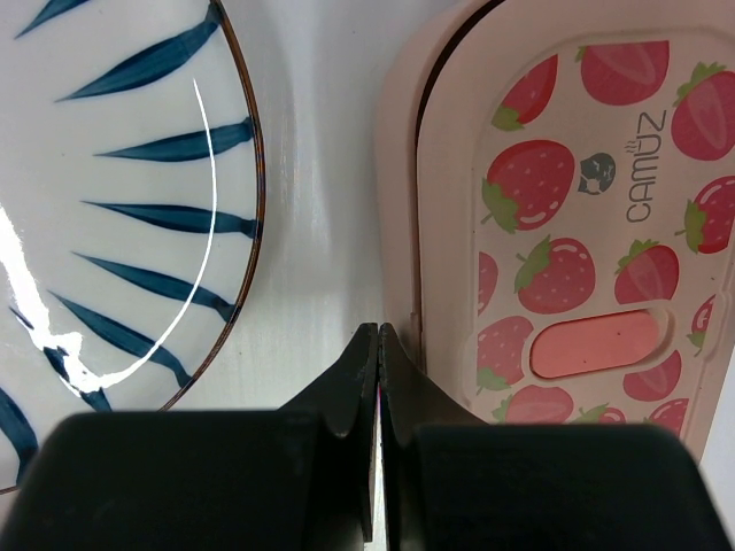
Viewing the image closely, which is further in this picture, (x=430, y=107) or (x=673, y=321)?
(x=673, y=321)

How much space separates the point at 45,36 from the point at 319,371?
0.13 metres

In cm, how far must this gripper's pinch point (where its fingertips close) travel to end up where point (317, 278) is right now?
2.9

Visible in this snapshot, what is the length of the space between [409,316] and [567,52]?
74 mm

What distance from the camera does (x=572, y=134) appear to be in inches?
4.14

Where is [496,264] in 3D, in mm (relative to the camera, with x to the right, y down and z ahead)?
(31, -3, 114)

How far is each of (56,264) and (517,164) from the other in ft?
0.43

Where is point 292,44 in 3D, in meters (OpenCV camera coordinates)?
(-0.024, -0.068, 0.130)

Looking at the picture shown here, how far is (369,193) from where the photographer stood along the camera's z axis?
152 mm

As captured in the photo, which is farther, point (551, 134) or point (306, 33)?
point (306, 33)

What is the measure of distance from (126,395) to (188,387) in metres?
0.02

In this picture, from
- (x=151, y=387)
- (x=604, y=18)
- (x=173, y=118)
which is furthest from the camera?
(x=151, y=387)

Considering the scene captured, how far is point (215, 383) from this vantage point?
0.540 feet

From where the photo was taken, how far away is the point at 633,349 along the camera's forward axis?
0.13 m

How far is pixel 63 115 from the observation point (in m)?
0.12

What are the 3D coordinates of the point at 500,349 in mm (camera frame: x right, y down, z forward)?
(35, 20, 125)

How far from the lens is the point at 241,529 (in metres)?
0.03

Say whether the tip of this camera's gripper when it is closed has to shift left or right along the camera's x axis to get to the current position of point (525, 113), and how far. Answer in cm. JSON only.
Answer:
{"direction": "right", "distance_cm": 3.4}

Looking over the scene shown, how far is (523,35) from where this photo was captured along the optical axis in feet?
0.31

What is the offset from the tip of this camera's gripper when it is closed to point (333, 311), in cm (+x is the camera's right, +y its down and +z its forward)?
(-1.6, -0.6, 1.7)

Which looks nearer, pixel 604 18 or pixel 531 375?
pixel 604 18

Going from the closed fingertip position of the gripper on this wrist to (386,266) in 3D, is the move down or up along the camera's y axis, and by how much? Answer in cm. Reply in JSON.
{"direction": "up", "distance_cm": 2.2}

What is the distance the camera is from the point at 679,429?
0.15m

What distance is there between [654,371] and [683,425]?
0.100ft

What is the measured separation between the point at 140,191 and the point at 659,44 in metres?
0.14

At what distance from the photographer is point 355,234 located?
0.16 meters

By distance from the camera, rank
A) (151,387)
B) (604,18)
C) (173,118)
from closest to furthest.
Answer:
(604,18) < (173,118) < (151,387)
